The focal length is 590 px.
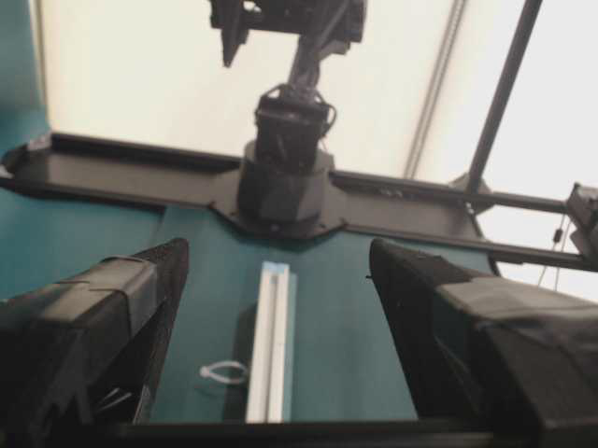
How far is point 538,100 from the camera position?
122.4 cm

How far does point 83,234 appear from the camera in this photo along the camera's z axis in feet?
2.316

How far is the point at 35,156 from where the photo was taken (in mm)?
829

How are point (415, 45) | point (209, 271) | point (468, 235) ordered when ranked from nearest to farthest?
point (209, 271) → point (468, 235) → point (415, 45)

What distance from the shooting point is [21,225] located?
70.6 cm

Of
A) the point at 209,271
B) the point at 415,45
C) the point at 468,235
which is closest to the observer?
the point at 209,271

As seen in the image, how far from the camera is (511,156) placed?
1288mm

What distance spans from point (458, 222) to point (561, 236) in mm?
177

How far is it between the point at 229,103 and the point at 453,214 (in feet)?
2.012

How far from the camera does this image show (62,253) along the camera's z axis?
672mm

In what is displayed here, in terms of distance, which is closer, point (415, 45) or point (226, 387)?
point (226, 387)

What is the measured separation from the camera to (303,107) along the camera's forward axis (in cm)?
72.6

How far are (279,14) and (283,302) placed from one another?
0.309 meters

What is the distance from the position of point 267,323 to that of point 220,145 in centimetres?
80.6

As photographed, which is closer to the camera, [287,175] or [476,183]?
[287,175]

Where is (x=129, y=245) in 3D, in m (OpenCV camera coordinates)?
(-0.187, 0.029, 0.701)

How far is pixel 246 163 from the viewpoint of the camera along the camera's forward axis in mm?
758

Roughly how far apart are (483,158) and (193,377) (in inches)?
22.41

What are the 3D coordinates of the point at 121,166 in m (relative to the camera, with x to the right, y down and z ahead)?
(-0.236, -0.076, 0.838)

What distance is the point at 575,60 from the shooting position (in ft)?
3.838

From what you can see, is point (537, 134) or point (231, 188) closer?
point (231, 188)

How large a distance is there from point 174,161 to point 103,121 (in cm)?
54.4

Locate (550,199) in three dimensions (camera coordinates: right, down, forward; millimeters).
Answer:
(406, -32, 917)
